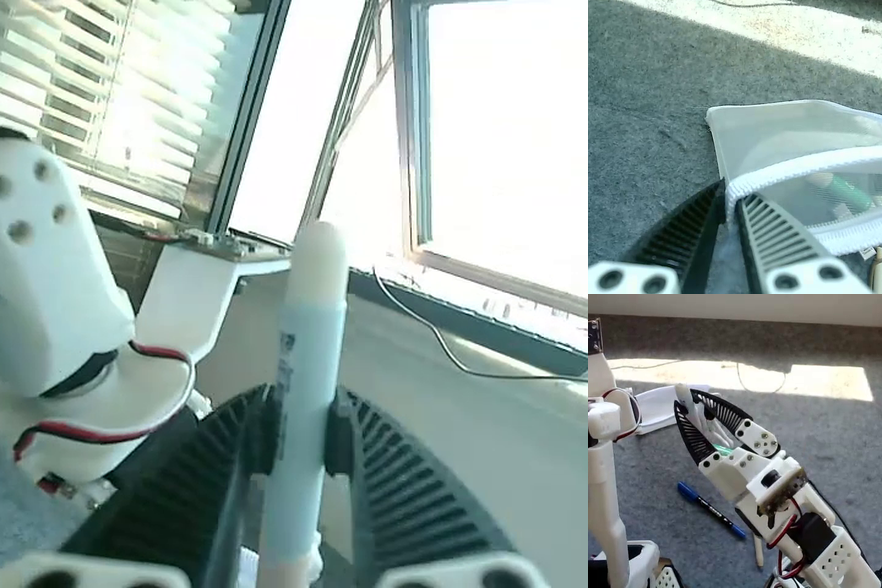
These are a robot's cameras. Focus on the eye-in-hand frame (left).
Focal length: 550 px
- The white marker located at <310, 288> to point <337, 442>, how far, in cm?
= 3.4
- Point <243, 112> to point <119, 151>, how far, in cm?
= 16.1
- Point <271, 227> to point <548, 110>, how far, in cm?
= 42.3
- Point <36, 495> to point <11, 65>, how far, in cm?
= 43.7
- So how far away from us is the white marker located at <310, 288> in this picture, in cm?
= 10.6
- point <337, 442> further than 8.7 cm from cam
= Yes.
